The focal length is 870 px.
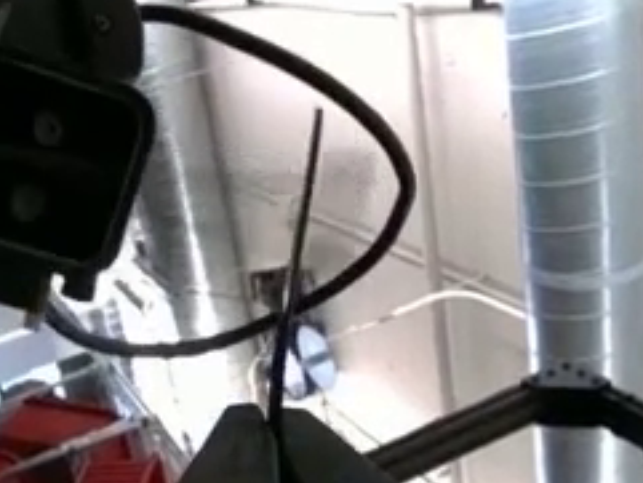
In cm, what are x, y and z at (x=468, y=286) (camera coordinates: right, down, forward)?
(52.4, 17.3, 329.6)

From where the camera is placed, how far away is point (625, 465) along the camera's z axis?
2312mm

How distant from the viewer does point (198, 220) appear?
477.6cm

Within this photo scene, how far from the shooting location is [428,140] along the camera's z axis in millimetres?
3239

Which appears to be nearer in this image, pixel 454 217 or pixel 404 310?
pixel 454 217

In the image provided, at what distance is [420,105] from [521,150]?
3.737 ft

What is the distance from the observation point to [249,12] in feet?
13.38

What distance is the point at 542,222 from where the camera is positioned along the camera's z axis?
7.069 ft

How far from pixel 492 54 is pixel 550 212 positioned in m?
0.86

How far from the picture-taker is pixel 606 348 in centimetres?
224.1

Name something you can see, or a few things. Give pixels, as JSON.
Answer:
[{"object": "thin dark ziptie", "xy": [294, 265]}]

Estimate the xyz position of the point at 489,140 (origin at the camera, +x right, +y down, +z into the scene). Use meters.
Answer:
(0.530, -0.323, 2.954)

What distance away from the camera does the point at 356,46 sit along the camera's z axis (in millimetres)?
3449

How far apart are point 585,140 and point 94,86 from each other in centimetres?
194.3

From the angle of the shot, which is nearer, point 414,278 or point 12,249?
point 12,249

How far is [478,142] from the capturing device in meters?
3.01

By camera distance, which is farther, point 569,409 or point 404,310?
point 404,310

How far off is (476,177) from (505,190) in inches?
5.43
